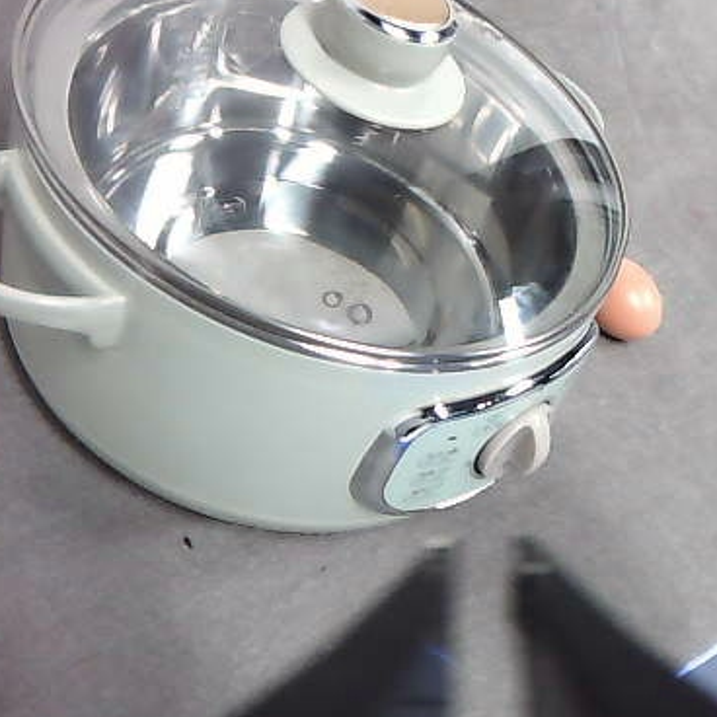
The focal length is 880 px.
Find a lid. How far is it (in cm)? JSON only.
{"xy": [287, 127], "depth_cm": 43.3}
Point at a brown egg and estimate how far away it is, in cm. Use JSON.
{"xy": [630, 316], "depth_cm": 53.7}
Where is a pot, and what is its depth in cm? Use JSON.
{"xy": [312, 238], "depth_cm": 47.4}
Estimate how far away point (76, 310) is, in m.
0.270
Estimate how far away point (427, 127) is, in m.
0.313
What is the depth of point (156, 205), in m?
0.415
